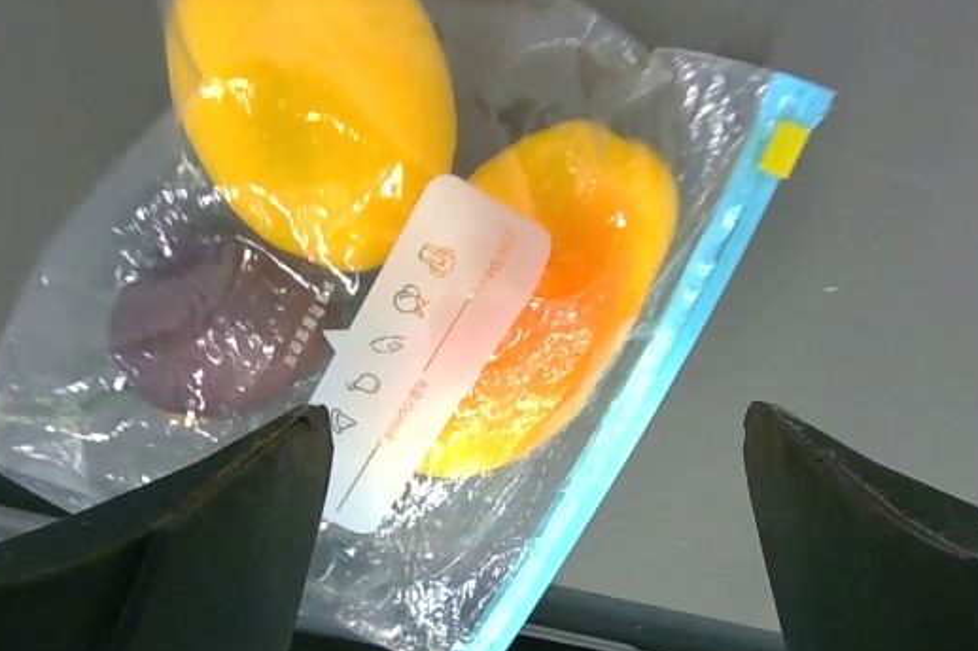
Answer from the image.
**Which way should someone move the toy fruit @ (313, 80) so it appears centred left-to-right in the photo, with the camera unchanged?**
right

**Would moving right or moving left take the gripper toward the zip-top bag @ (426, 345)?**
left

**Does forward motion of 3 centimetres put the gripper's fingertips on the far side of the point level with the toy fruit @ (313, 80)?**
No

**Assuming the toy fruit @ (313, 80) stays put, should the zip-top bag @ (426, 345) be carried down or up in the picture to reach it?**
up

